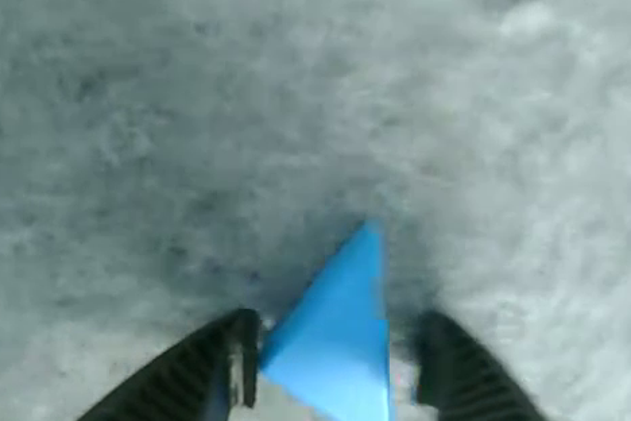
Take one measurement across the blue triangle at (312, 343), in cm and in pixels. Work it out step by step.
Real size ≈ 2.3 cm
Edge pixels: (262, 347), (388, 339)
Size in pixels = sqrt((388 - 262)^2 + (347 - 339)^2) = 126 px
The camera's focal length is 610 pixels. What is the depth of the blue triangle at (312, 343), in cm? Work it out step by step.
Depth = focal length * real size / size in pixels = 610 * 2.3 / 126 = 11.1 cm
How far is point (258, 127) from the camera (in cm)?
10.6
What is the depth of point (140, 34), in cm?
10.2
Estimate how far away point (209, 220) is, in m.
0.110
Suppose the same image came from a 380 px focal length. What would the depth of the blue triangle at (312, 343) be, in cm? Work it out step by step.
Depth = focal length * real size / size in pixels = 380 * 2.3 / 126 = 6.9 cm
